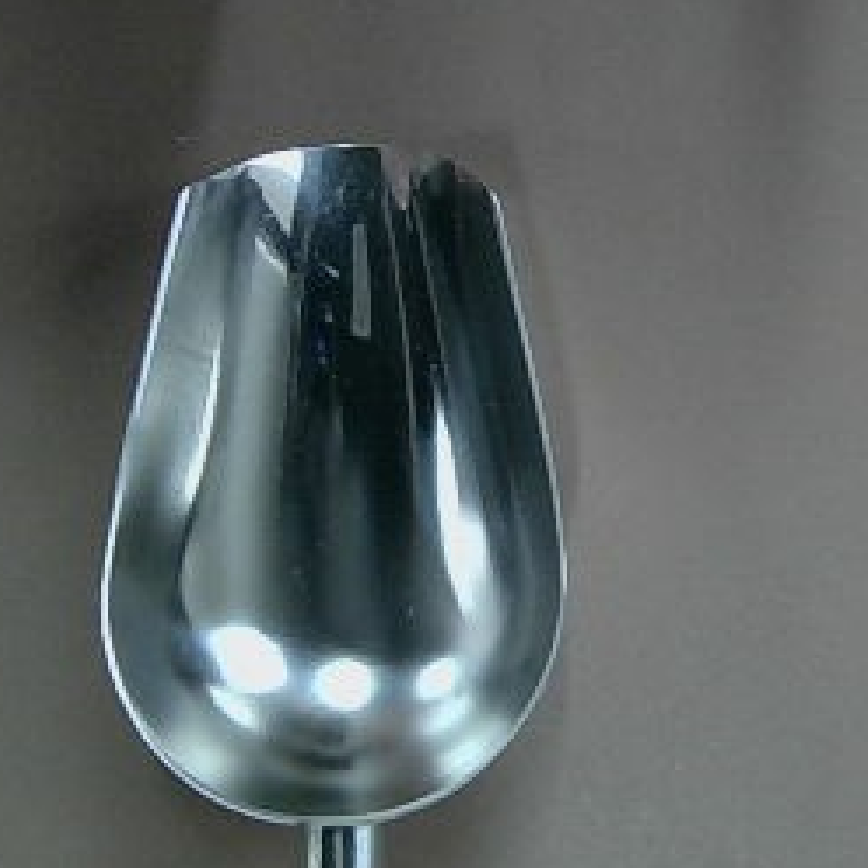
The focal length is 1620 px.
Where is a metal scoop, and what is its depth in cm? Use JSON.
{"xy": [337, 565], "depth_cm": 34.4}
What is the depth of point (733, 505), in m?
0.376
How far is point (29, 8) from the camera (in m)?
0.366
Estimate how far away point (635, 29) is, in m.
0.366
